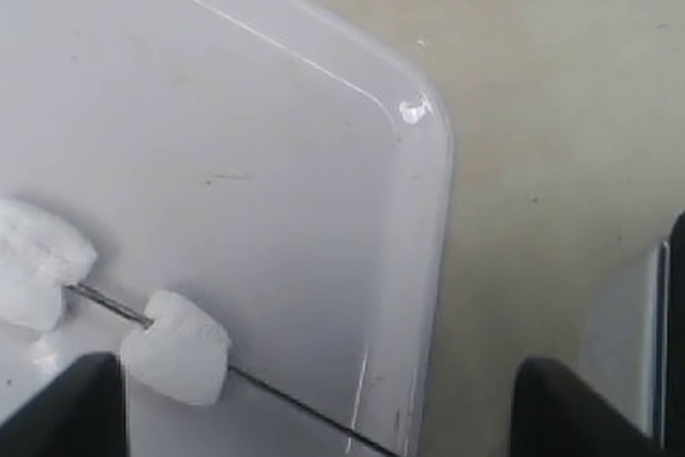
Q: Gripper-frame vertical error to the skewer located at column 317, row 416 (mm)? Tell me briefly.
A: Move the gripper 80 millimeters down.
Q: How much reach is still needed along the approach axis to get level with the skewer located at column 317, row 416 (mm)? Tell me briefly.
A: The skewer located at column 317, row 416 is 112 millimeters ahead.
